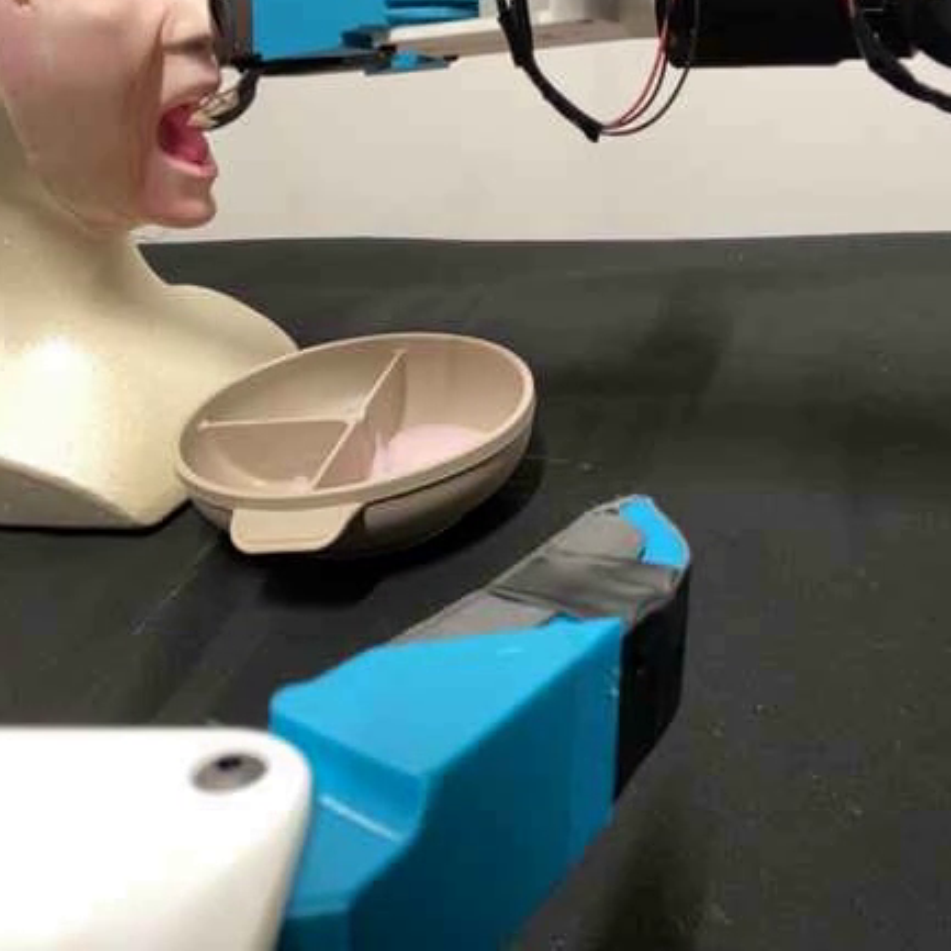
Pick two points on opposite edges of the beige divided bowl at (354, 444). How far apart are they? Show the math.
Physical span ≈ 16.5 cm
Edges: (178, 465), (529, 426)
Span in pixels = √((529 - 178)² + (465 - 426)²) = 353 px
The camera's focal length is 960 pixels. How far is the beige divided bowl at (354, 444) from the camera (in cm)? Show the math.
Distance = focal length · physical span / span in pixels = 960 · 16.5 / 353 = 44.9 cm
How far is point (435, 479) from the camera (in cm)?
40.1
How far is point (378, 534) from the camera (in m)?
0.400
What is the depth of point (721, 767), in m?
0.304
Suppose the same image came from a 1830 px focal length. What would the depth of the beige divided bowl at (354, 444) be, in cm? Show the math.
Distance = focal length · physical span / span in pixels = 1830 · 16.5 / 353 = 85.5 cm
